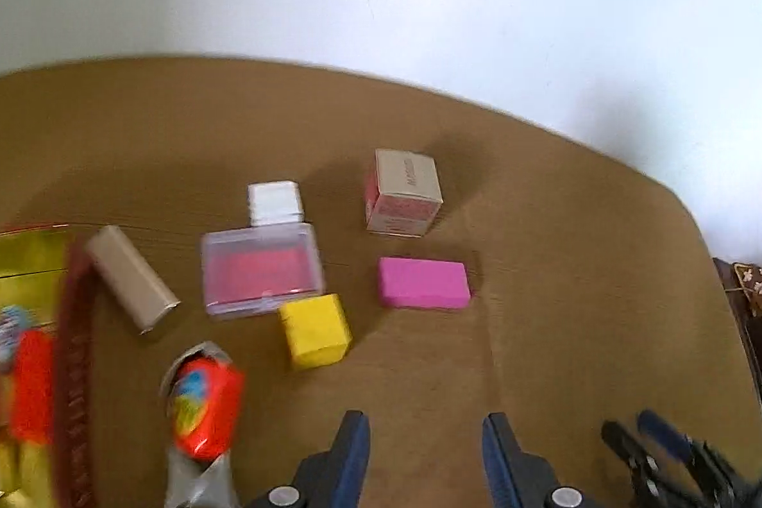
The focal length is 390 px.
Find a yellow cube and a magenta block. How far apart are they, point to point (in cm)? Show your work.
Yellow cube: pixel (315, 330), depth ≈ 21.8 cm
Magenta block: pixel (424, 283), depth ≈ 27.6 cm
Difference in the image plane ≈ 6.9 cm
Depth difference = 27.6 − 21.8 = 5.8 cm
Total distance = √(difference in the image plane² + depth difference²) = √(6.9² + 5.8²) = 9.0 cm
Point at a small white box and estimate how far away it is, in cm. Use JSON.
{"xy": [274, 201], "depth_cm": 25.1}
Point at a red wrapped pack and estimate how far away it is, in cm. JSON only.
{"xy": [206, 413], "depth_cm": 15.9}
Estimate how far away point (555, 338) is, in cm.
31.5
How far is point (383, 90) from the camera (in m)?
0.384
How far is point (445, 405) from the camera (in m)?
0.255
